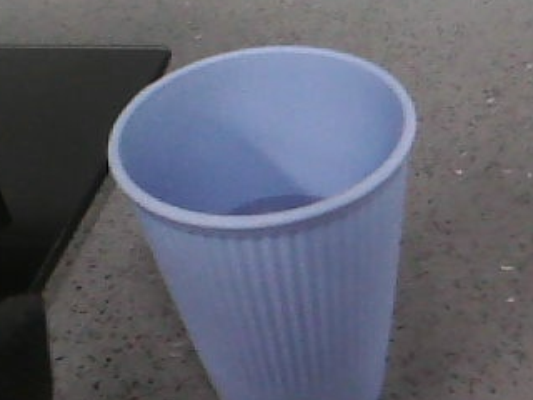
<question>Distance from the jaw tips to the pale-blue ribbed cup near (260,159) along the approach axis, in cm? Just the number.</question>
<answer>15.1</answer>
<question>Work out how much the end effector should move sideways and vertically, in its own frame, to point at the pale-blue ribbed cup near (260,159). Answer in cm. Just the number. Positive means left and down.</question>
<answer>(2.1, 3.5)</answer>
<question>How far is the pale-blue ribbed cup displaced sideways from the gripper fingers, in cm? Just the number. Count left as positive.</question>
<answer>2.1</answer>
